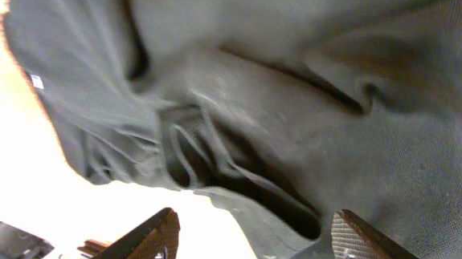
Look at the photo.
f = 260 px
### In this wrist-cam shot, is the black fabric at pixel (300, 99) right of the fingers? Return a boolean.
true

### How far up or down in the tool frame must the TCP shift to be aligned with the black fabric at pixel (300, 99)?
Up 0.030 metres.

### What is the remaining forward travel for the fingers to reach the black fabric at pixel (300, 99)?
0.052 metres.

